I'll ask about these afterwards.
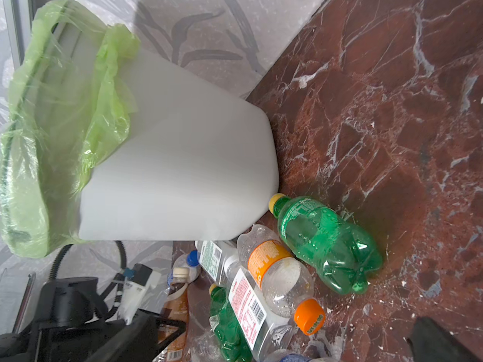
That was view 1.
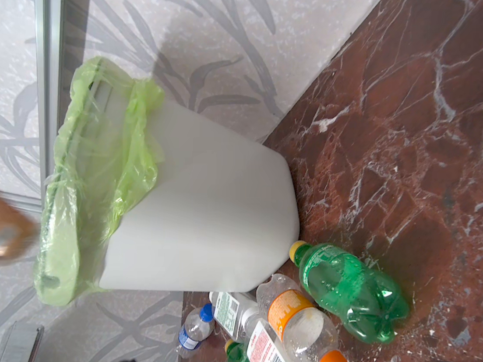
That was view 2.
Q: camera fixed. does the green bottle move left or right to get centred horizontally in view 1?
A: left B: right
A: A
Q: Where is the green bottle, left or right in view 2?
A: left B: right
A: B
